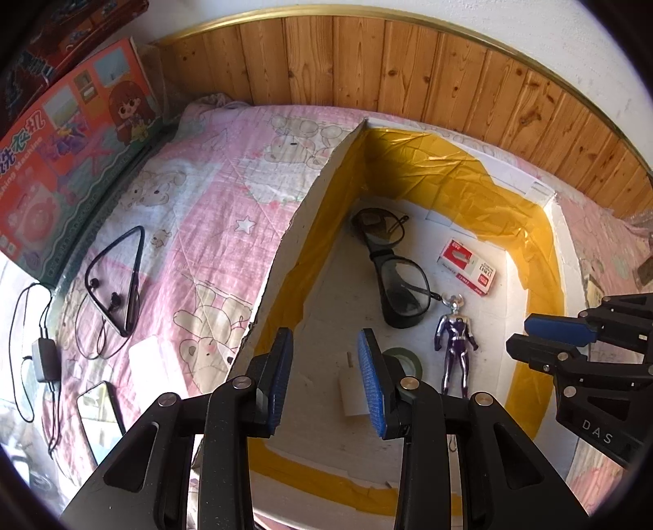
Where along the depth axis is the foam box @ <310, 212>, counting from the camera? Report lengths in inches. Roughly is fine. About 7in from the camera.
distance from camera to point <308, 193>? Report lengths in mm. I'd say 158mm.
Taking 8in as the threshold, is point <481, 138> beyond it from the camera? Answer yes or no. Yes
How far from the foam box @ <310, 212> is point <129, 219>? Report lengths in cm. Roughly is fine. My estimate is 34cm.
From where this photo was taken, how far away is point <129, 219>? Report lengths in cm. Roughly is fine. About 32cm from the camera.
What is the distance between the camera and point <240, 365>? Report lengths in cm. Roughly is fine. Point <240, 365> sits about 12cm away.
